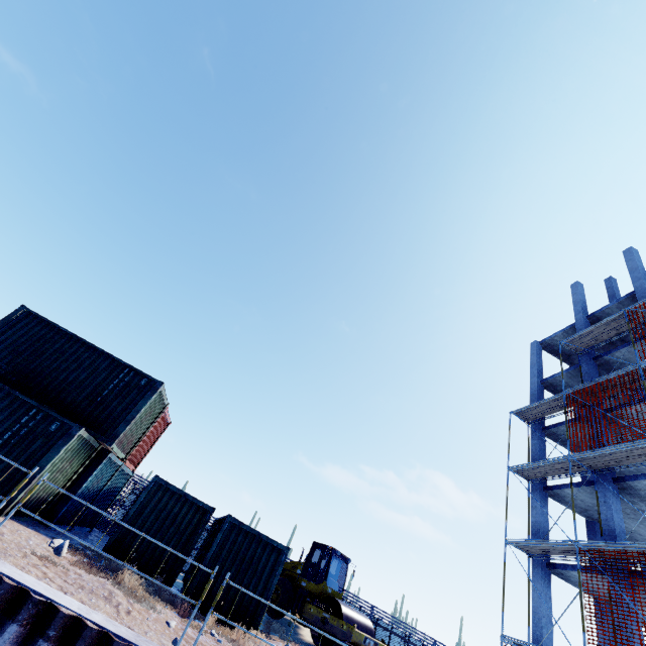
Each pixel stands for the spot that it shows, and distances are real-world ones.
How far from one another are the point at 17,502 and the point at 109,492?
19.8ft

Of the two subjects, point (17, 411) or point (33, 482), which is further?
point (17, 411)

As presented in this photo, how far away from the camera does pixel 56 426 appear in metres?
9.39

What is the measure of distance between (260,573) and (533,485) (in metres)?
17.7

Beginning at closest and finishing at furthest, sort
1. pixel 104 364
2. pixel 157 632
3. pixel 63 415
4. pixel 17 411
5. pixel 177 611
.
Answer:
pixel 157 632 → pixel 177 611 → pixel 17 411 → pixel 63 415 → pixel 104 364

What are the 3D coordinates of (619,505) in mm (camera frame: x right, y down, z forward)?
(14367, 8836, 15664)

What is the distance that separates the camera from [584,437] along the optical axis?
53.7 feet

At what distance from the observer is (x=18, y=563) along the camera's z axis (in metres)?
6.21

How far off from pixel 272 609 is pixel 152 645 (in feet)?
33.4

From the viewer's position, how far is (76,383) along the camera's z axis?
37.3 feet

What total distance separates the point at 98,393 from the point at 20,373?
2.51m

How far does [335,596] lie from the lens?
13984 mm

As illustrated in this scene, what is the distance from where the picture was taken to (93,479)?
1155cm

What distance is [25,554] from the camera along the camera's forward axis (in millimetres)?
6844

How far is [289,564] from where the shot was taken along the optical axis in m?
15.3

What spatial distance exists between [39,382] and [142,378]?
3.12 metres

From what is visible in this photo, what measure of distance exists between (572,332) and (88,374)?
30559 mm

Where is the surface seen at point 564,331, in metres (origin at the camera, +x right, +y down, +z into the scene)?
(18.66, 0.66, 24.94)

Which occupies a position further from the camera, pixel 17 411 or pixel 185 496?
pixel 185 496

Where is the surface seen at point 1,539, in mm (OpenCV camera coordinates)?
(-6851, 4614, 6883)

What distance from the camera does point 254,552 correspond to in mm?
10828

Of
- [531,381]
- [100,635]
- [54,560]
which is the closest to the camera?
[100,635]

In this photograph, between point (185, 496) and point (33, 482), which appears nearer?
point (33, 482)
